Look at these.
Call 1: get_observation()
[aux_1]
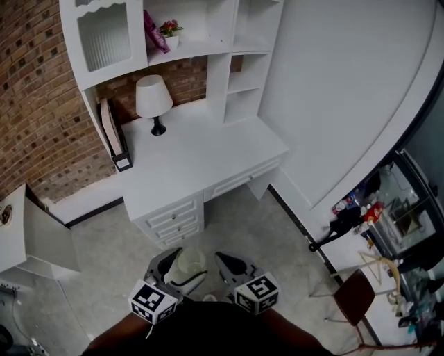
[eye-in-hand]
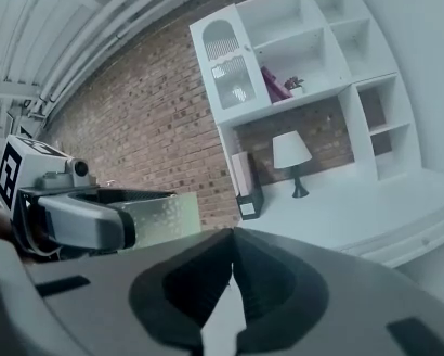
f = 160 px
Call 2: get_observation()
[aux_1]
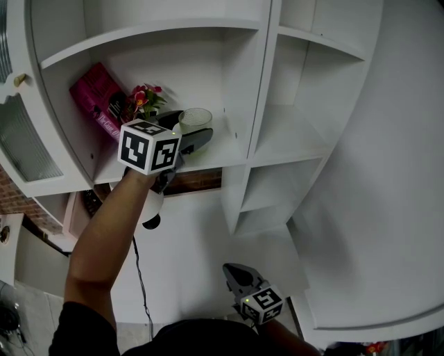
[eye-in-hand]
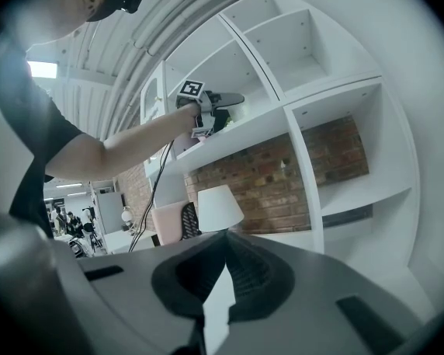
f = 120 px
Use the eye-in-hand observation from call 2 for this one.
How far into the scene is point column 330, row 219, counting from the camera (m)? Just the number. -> 0.38
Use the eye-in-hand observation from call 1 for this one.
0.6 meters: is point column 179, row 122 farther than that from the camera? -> yes
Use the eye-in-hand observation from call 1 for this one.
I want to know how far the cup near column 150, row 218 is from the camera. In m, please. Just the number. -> 0.11
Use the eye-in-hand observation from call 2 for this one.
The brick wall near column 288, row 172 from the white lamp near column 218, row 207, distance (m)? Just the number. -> 0.36
